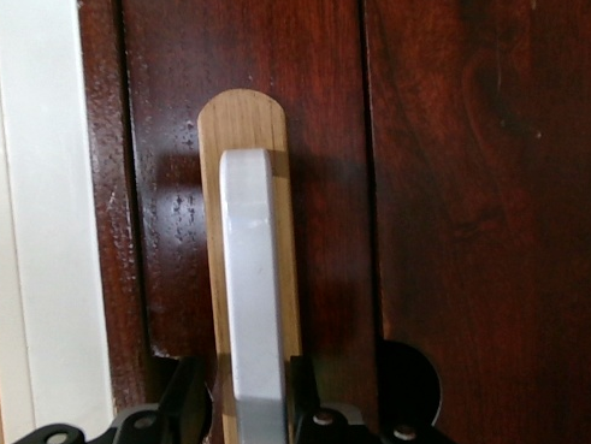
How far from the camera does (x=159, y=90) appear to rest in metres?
0.151

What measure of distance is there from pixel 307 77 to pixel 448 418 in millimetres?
128

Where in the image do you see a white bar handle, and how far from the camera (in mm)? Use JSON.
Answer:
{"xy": [252, 276], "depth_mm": 126}

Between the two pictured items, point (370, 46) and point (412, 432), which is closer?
point (412, 432)

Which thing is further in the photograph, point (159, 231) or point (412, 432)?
point (159, 231)

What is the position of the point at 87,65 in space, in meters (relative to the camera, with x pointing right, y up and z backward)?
(-0.068, 0.051, -0.148)

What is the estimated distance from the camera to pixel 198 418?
6.14 inches

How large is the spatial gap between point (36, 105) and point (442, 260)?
0.146 m

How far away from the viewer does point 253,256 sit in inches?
4.96

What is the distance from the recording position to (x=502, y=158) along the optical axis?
0.523ft

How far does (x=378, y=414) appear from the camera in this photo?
16.8 cm

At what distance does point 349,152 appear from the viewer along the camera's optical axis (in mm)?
157

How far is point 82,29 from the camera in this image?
0.481ft

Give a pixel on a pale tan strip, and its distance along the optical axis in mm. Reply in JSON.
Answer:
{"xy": [242, 112], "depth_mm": 150}

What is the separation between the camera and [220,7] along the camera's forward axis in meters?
0.149

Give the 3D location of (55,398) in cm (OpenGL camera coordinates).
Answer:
(-8.5, -6.3, -16.2)

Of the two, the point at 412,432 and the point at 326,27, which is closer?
the point at 412,432

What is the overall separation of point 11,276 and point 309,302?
0.103 m

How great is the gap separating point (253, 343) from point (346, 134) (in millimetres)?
74
